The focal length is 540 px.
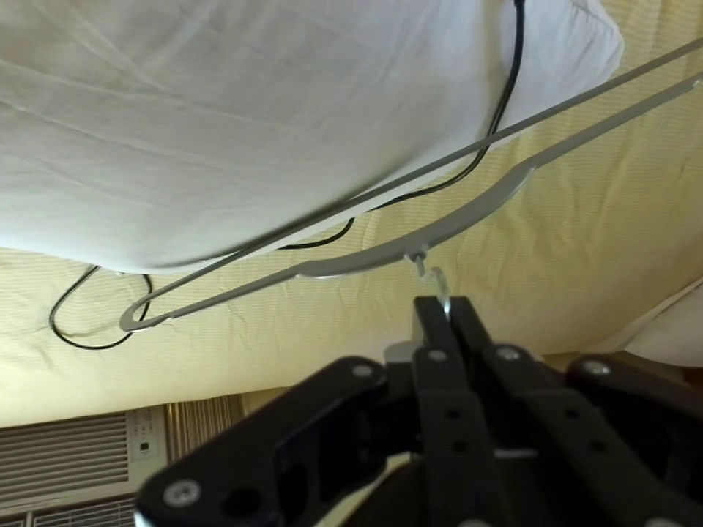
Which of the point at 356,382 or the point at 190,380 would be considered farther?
the point at 190,380

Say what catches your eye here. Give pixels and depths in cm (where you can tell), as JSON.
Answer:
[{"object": "long grey hanger", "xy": [433, 233]}, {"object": "pale yellow ribbed sheet", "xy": [287, 344], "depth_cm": 94.7}, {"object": "thin black cord", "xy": [501, 110]}]

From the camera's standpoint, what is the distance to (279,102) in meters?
0.274

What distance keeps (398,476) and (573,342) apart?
1363 mm

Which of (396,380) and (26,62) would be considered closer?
(396,380)

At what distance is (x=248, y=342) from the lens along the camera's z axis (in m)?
0.898

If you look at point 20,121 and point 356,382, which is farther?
point 20,121

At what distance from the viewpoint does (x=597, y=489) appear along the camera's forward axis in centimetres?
7.7

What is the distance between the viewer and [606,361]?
4.77 inches

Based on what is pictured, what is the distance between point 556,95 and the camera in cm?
38.7

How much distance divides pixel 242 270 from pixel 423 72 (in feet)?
1.552

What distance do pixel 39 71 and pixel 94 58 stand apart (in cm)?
2.2

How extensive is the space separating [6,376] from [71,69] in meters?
0.683

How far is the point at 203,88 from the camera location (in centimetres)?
25.1

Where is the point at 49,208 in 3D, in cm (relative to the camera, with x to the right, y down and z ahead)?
(-15.9, -2.9, 28.3)

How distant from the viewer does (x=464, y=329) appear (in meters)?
0.146

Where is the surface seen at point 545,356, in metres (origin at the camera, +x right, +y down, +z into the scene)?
(0.493, 0.238, 1.364)

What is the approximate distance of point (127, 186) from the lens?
281 mm
